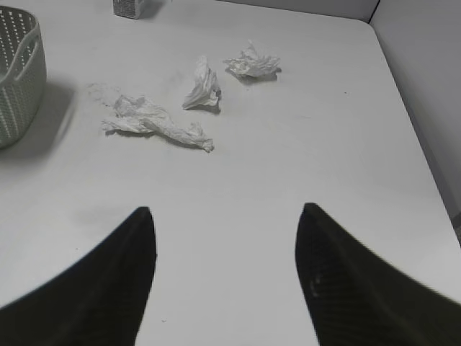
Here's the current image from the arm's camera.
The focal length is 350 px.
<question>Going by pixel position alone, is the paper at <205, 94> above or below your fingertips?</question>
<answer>above</answer>
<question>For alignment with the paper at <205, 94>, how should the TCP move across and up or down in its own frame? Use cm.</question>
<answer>left: 2.3 centimetres, down: 3.6 centimetres</answer>
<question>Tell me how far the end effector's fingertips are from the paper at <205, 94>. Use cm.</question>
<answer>34.5 centimetres</answer>
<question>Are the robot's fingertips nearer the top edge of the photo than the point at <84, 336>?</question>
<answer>yes</answer>
